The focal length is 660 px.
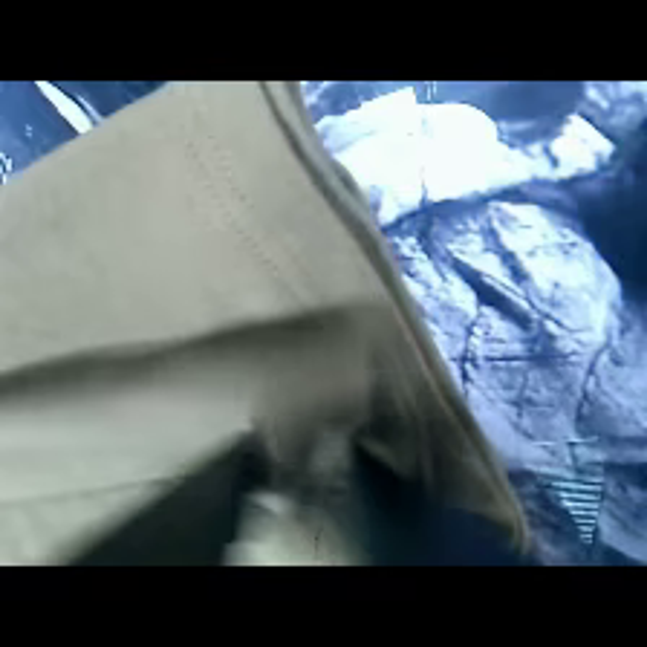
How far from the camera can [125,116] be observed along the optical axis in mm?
169

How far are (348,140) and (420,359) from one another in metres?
0.06

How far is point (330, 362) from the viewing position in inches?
6.94

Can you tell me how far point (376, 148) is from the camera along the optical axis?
0.15 m

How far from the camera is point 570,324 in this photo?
0.16 m

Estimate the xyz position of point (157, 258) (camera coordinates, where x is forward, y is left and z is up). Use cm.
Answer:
(18.0, 3.4, 2.7)

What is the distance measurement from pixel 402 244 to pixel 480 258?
0.02 m

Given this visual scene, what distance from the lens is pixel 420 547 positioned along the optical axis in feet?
0.34

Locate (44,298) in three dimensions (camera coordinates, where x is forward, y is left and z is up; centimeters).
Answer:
(19.7, 7.0, 1.8)

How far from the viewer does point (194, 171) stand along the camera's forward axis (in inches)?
6.56

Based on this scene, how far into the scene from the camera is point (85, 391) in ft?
0.65

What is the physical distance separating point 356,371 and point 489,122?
69mm

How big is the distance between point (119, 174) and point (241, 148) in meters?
0.04

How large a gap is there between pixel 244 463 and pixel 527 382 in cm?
7.9

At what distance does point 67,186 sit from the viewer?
18.1cm

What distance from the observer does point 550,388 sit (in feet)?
0.55

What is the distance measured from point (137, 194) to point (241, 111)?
38mm

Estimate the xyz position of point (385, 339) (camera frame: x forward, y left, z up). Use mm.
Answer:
(172, -27, 5)
